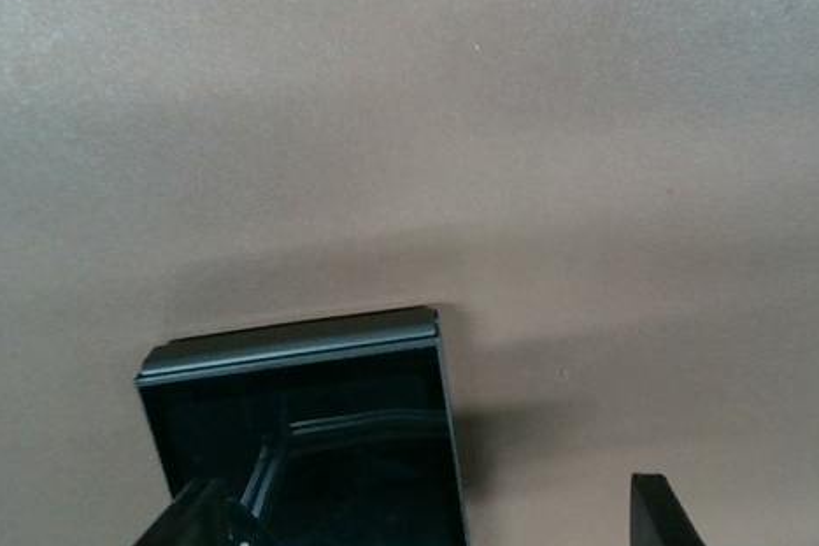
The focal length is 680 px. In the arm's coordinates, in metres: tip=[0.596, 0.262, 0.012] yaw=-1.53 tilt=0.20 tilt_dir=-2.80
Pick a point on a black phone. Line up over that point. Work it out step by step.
Black phone: at (323, 425)
Where the gripper would land: (432, 474)
Error right in the image ~ -0.025 m
Error up in the image ~ 0.015 m
Image right, in the arm's axes = (cos(yaw), sin(yaw)) = (cos(-1.53), sin(-1.53)) = (0.041, -0.999)
Image up, in the arm's axes = (-sin(yaw), cos(yaw)) = (0.999, 0.041)
Move = error right * image right + error up * image up = -0.025 * (0.041, -0.999) + 0.015 * (0.999, 0.041) = (0.014, 0.026) m
Target = tip + move = (0.596, 0.262) + (0.014, 0.026) = (0.610, 0.288) m
Length of the move = sqrt(0.014**2 + 0.026**2) = 0.030 m
Lined up already (within 0.02 m)? 0.030 >= 0.02, so no
